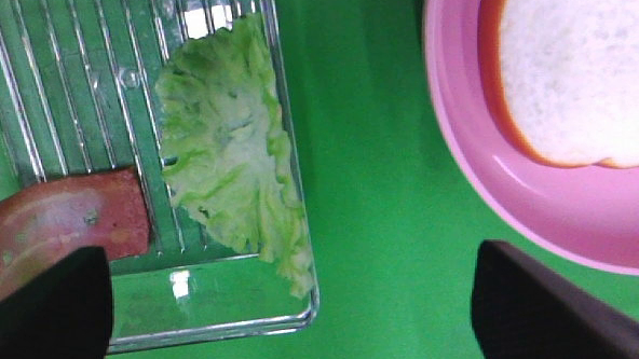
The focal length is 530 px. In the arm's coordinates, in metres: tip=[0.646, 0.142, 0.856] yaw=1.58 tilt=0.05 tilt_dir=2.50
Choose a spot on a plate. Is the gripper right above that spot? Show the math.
Plate: pixel (578, 212)
Where the gripper would land: (283, 185)
Gap right in the image: about 0.128 m
Gap up in the image: about -0.031 m
Image right, in the arm's axes = (cos(yaw), sin(yaw)) = (cos(1.58), sin(1.58)) = (-0.009, 1.000)
Image up, in the arm's axes = (-sin(yaw), cos(yaw)) = (-1.000, -0.009)
Move = gap right * image right + gap up * image up = 0.128 * (-0.009, 1.000) + (-0.031) * (-1.000, -0.009) = (0.030, 0.128) m
New position = tip + move = (0.646, 0.142) + (0.030, 0.128) = (0.676, 0.270) m
Distance to move = sqrt(0.030^2 + 0.128^2) = 0.131 m
Lined up (within 0.02 m)? 0.131 >= 0.02, so no
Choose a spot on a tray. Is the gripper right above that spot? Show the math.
Tray: pixel (73, 0)
Where the gripper would land: (283, 185)
Gap right in the image: about -0.085 m
Gap up in the image: about 0.052 m
Image right, in the arm's axes = (cos(yaw), sin(yaw)) = (cos(1.58), sin(1.58)) = (-0.009, 1.000)
Image up, in the arm's axes = (-sin(yaw), cos(yaw)) = (-1.000, -0.009)
Move = gap right * image right + gap up * image up = -0.085 * (-0.009, 1.000) + 0.052 * (-1.000, -0.009) = (-0.051, -0.085) m
New position = tip + move = (0.646, 0.142) + (-0.051, -0.085) = (0.595, 0.057) m
Distance to move = sqrt((-0.051)^2 + (-0.085)^2) = 0.099 m
Lined up (within 0.02 m)? 0.099 >= 0.02, so no
